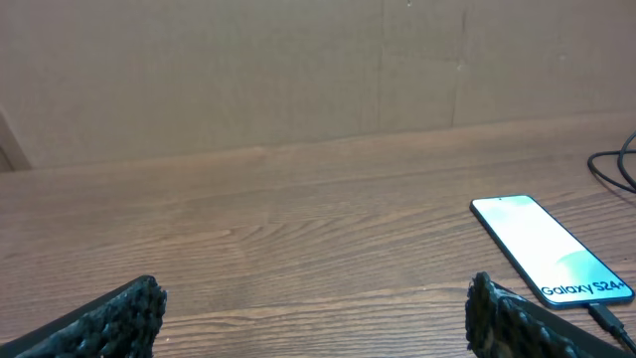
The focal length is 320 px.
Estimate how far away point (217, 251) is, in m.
0.368
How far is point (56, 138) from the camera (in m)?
0.593
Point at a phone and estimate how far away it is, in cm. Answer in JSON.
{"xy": [570, 279], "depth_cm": 28.7}
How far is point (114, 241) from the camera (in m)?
0.401
